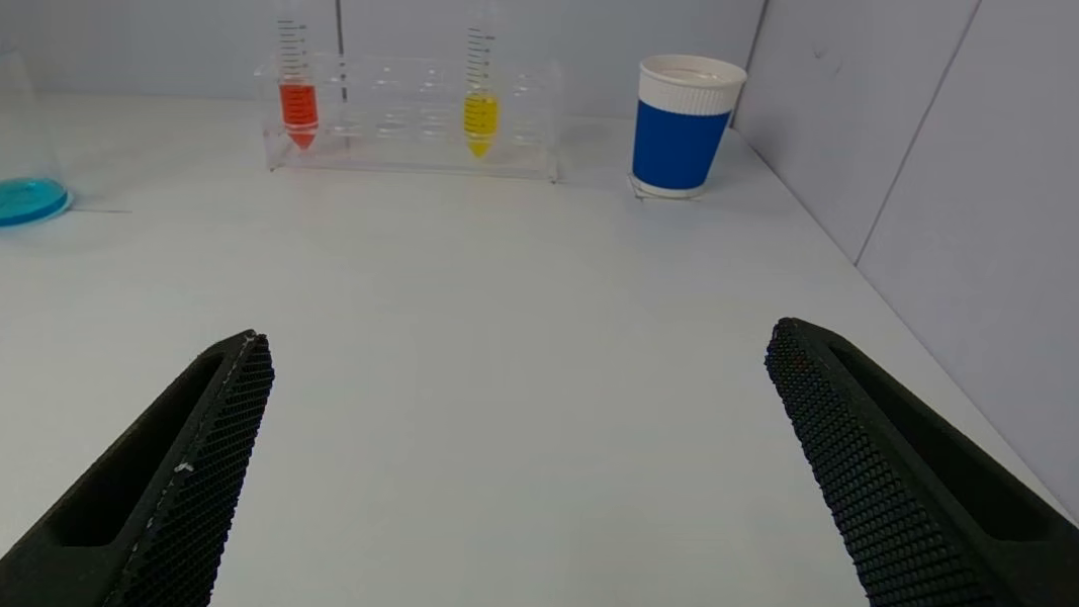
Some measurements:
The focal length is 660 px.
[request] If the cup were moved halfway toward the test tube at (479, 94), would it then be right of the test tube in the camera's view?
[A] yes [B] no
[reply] A
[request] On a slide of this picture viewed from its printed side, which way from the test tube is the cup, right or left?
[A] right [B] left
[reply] A
